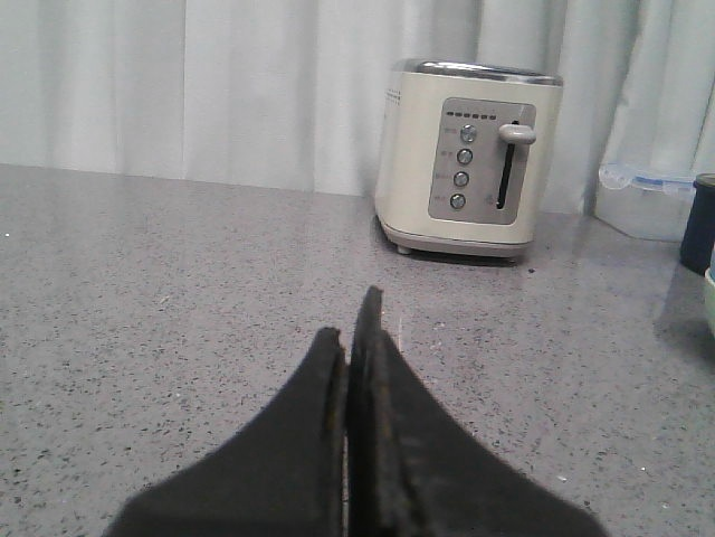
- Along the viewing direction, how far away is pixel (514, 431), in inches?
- 11.2 in
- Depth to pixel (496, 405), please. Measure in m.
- 0.304 m
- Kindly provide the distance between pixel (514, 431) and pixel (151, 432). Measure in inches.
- 7.0 in
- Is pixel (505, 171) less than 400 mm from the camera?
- no
